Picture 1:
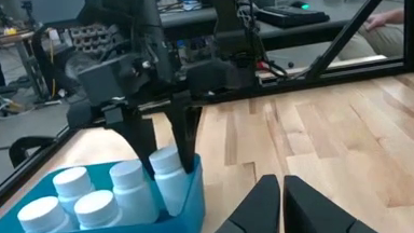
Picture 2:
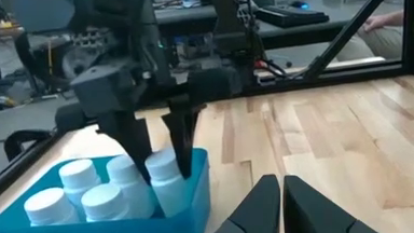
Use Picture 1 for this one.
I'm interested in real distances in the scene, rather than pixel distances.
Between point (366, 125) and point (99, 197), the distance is 39.8 cm.
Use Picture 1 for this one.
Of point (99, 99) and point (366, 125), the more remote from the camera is point (366, 125).
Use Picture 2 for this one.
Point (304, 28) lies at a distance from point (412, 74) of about 46.0 cm.
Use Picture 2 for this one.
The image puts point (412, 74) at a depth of 70.7 cm.
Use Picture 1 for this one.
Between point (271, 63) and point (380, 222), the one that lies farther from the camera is point (271, 63).
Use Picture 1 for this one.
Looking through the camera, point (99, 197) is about 33.7 cm away.
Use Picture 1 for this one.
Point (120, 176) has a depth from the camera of 35.5 cm.
